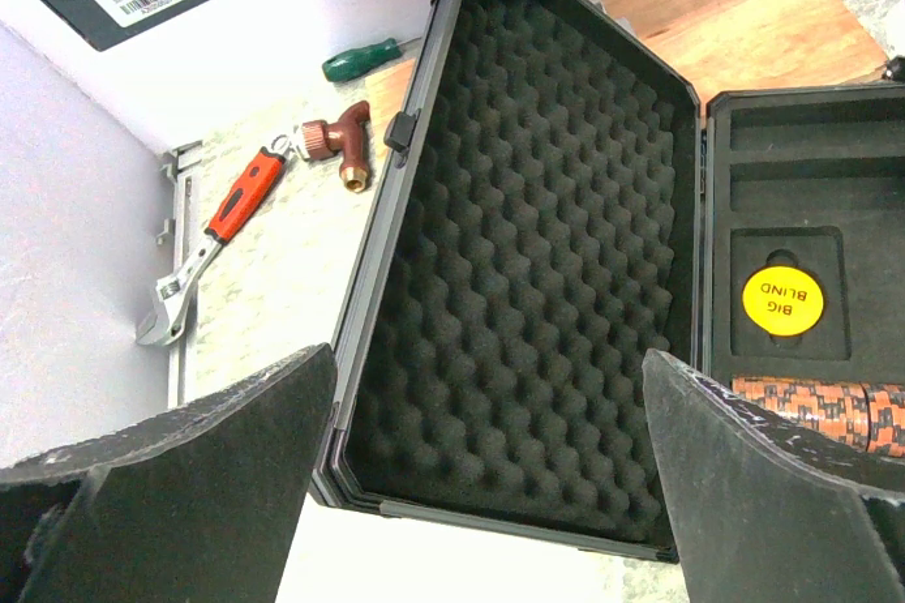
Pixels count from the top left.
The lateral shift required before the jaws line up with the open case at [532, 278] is 1.7 cm to the right.
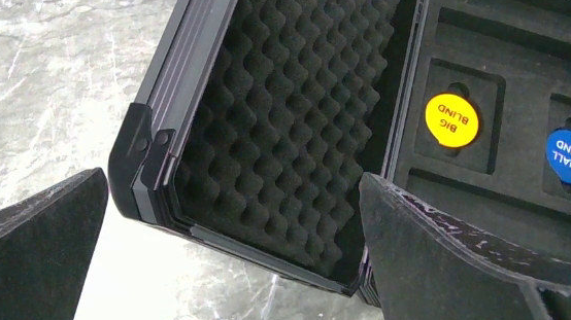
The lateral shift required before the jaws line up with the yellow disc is 18.0 cm to the right.
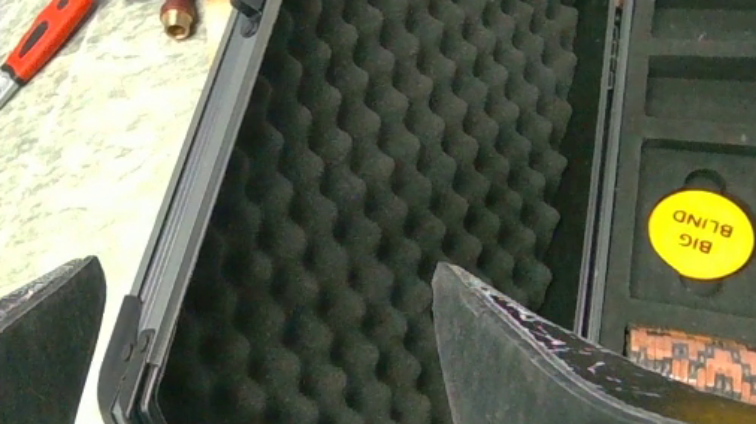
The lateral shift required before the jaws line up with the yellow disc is 21.7 cm to the right.
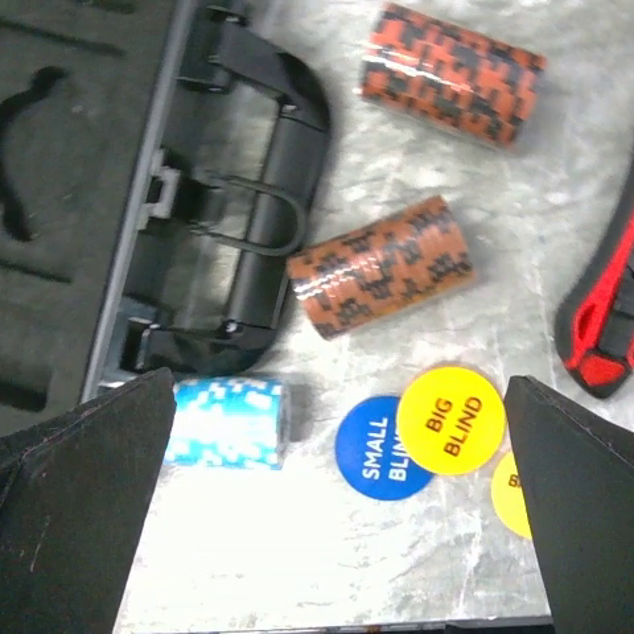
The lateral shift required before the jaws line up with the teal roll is 4.7 cm to the left.
